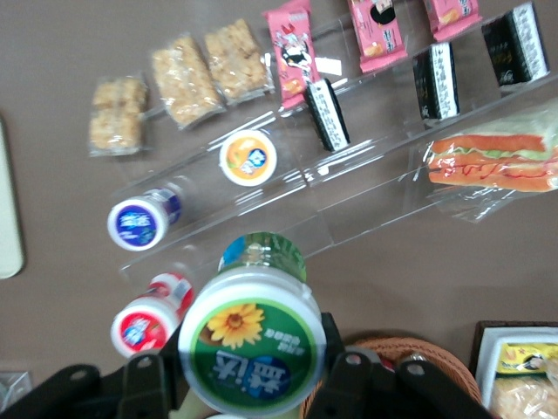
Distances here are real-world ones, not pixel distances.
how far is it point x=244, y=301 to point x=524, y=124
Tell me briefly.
Just about 11.1 in.
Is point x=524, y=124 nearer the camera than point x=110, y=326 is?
Yes
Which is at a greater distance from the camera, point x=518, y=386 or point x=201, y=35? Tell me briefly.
That's point x=518, y=386.
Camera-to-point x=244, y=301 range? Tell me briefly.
The camera is 4.5 in from point x=244, y=301.
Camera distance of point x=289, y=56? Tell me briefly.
The depth is 16.0 in.
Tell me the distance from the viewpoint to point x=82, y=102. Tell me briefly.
Depth: 18.8 in.
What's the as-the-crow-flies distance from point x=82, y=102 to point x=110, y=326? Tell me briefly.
I get 14.0 in.
